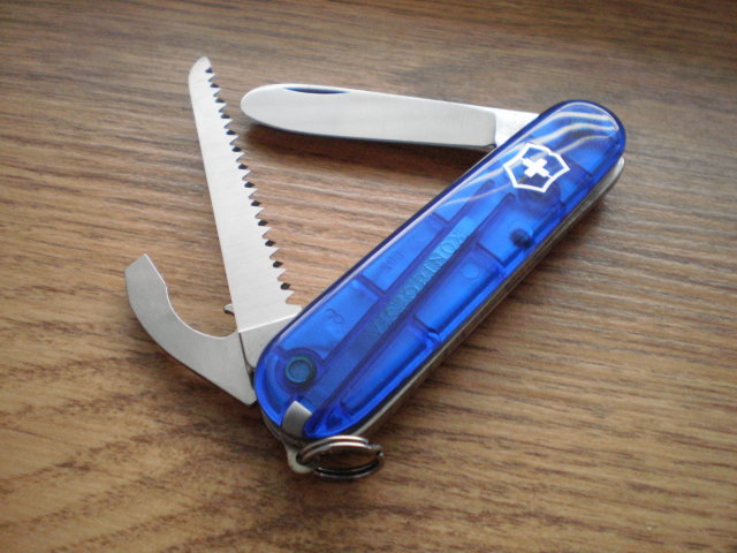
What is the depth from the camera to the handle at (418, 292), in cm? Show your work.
Opposite edges: (272, 424), (616, 116)
True span across the view: about 7.2 cm
Span in pixels = sqrt((616 - 272)^2 + (424 - 116)^2) = 462 px
Focal length: about 770 px
Distance from the camera = focal length * true span / span in pixels = 770 * 7.2 / 462 = 12.0 cm
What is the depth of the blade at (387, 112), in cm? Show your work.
Opposite edges: (240, 103), (518, 131)
True span across the view: about 5.1 cm
Span in pixels = sqrt((518 - 240)^2 + (131 - 103)^2) = 279 px
Distance from the camera = focal length * true span / span in pixels = 770 * 5.1 / 279 = 14.1 cm
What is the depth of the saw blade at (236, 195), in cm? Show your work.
Opposite edges: (190, 67), (282, 320)
True span across the view: about 4.4 cm
Span in pixels = sqrt((282 - 190)^2 + (320 - 67)^2) = 269 px
Distance from the camera = focal length * true span / span in pixels = 770 * 4.4 / 269 = 12.6 cm
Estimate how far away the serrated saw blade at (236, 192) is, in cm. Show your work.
Opposite edges: (193, 64), (284, 319)
True span across the view: about 4.4 cm
Span in pixels = sqrt((284 - 193)^2 + (319 - 64)^2) = 271 px
Distance from the camera = focal length * true span / span in pixels = 770 * 4.4 / 271 = 12.5 cm
